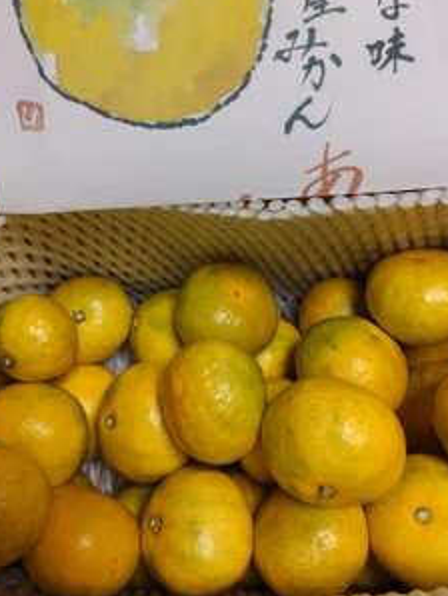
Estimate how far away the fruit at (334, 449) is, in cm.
30.2
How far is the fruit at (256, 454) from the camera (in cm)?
35.8
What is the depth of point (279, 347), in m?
0.383
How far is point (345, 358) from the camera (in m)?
0.329
